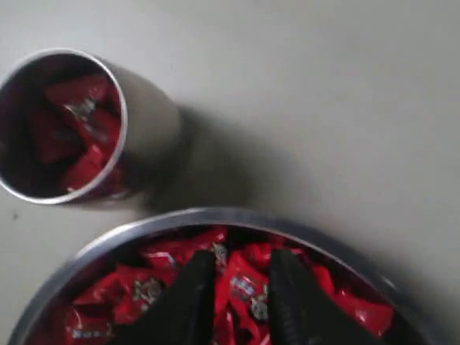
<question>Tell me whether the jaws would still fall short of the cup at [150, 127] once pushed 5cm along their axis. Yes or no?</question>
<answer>yes</answer>
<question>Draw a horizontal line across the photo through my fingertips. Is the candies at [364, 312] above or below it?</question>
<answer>below</answer>
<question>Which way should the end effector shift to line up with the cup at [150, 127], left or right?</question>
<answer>left</answer>
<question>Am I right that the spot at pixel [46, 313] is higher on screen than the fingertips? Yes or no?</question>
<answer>no</answer>
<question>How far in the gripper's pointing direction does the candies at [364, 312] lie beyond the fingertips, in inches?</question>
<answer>1.4in</answer>
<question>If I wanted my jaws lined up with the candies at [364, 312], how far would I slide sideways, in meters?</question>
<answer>0.053m right</answer>
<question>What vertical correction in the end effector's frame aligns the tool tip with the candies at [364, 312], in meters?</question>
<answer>0.045m down</answer>
